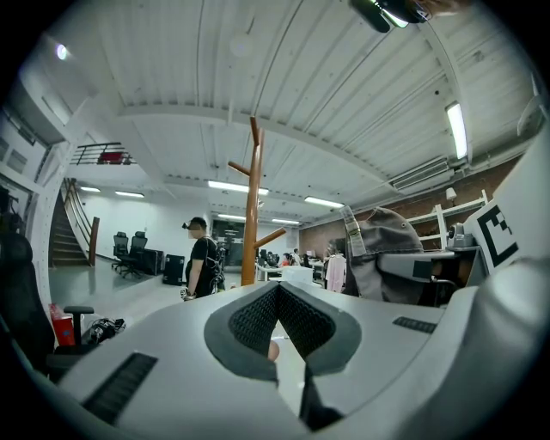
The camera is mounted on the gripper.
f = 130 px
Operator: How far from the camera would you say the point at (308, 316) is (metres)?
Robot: 0.07
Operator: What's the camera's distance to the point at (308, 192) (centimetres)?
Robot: 359
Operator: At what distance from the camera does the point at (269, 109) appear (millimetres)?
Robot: 1315
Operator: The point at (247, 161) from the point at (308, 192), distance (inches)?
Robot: 79
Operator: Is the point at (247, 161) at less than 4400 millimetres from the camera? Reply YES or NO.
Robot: YES.
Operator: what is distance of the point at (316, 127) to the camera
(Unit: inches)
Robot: 60
